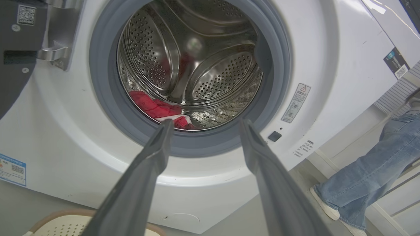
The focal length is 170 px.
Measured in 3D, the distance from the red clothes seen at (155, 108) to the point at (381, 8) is forty-seven centimetres.
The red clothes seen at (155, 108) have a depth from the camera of forty-four centimetres.
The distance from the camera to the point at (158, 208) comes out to forty-seven centimetres.
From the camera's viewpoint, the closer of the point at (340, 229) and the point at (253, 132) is the point at (253, 132).
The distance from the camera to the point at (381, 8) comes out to twenty-three centimetres.
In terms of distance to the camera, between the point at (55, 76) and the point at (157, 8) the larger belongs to the point at (157, 8).
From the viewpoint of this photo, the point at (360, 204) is one hundred thirty-three centimetres away.
